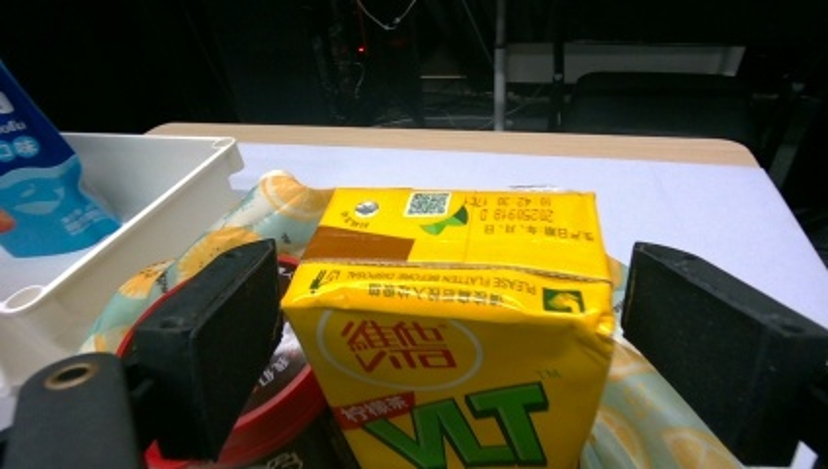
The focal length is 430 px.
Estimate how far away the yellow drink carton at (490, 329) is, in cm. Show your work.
Real size ≈ 5.8 cm
Endpoints: (295, 329), (612, 329)
Size in the image = 612 - 295 = 317 px
Distance = focal length · real size / size in the image = 430 · 5.8 / 317 = 7.9 cm
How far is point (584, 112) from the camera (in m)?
0.99
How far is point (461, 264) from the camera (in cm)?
8.7
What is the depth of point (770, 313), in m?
0.07
